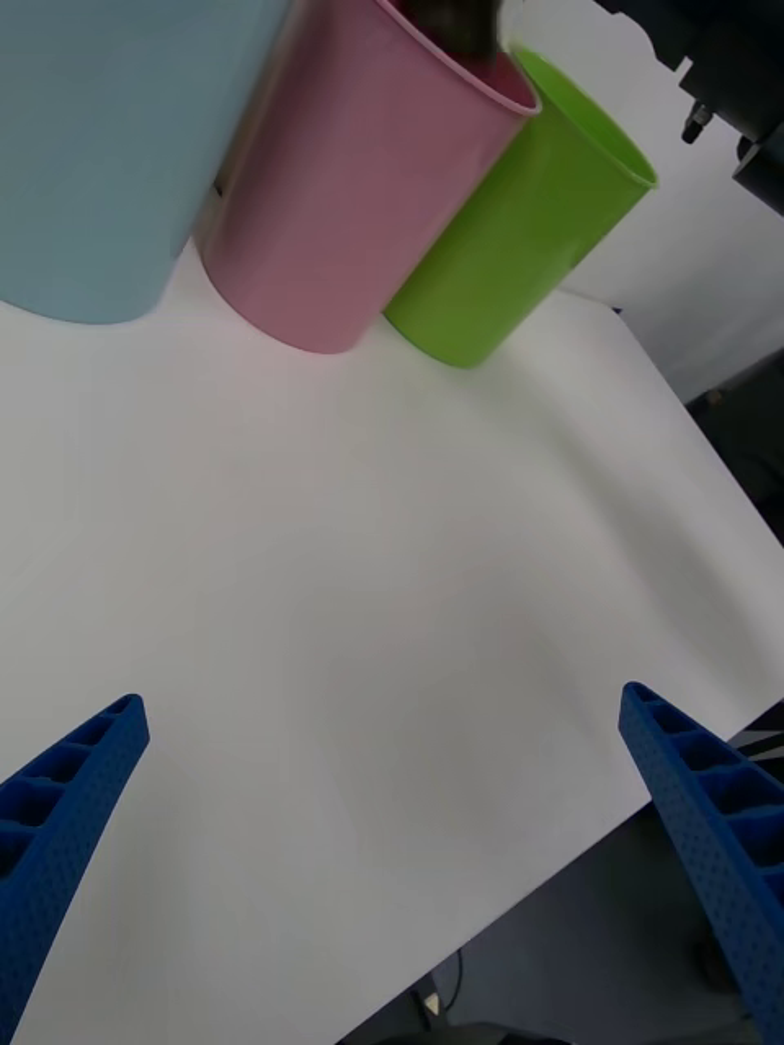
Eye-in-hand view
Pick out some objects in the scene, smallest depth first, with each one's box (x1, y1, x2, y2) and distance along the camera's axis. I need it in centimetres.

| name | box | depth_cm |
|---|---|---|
| light blue plastic bin | [0, 0, 289, 323] | 30.0 |
| pink plastic bin | [204, 0, 539, 353] | 38.2 |
| dark object | [400, 0, 501, 60] | 40.0 |
| green plastic bin | [385, 49, 658, 367] | 47.6 |

